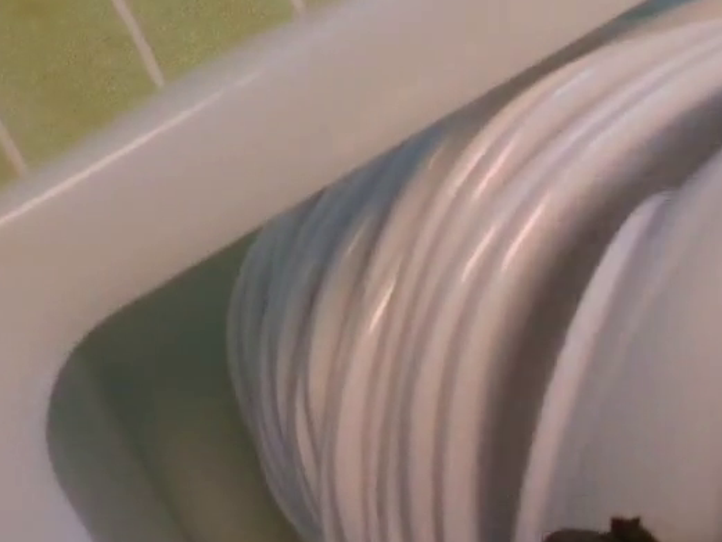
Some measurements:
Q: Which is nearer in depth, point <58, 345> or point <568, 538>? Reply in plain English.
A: That would be point <568, 538>.
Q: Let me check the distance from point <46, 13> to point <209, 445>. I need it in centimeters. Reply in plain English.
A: I'd say 11.1 cm.
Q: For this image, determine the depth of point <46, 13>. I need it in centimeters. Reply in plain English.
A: I'd say 27.6 cm.
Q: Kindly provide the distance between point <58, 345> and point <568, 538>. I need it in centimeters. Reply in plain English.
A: approx 6.5 cm
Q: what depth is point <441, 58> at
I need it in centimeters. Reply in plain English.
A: Roughly 16.0 cm from the viewpoint.
